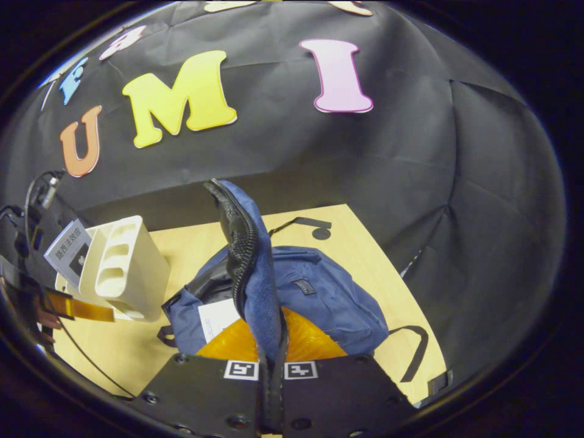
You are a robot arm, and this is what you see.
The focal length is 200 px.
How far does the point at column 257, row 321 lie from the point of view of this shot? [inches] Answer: 3.3 inches
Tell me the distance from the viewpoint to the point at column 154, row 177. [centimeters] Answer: 54.7 centimeters
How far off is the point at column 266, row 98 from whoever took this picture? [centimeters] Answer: 47.3 centimeters
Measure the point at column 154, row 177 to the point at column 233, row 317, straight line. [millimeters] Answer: 562 millimeters
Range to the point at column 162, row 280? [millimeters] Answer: 414 millimeters
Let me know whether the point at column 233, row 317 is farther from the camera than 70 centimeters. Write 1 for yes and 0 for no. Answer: 0
